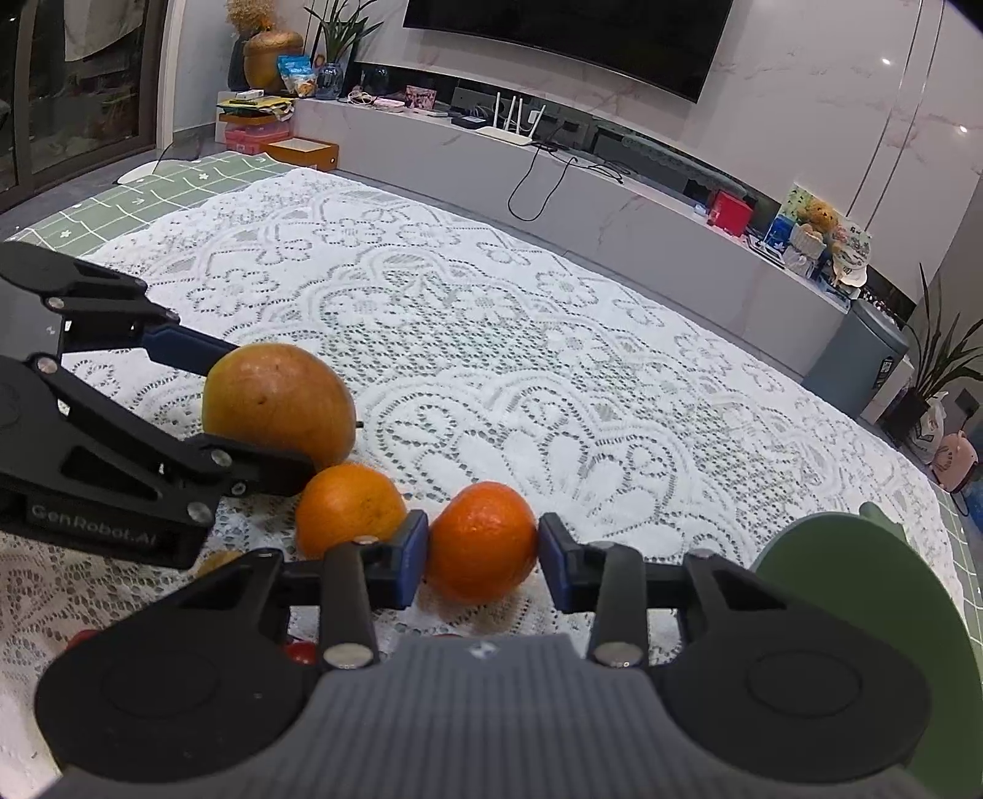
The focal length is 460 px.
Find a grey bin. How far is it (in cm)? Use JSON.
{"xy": [868, 345], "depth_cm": 104.1}
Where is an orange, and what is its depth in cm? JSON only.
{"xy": [483, 539], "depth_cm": 14.0}
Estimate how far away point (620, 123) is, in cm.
143.7
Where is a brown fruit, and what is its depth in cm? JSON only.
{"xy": [268, 395], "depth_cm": 15.5}
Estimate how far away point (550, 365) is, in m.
0.31
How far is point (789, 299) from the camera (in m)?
1.30
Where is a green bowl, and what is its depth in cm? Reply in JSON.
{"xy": [848, 564], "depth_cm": 14.8}
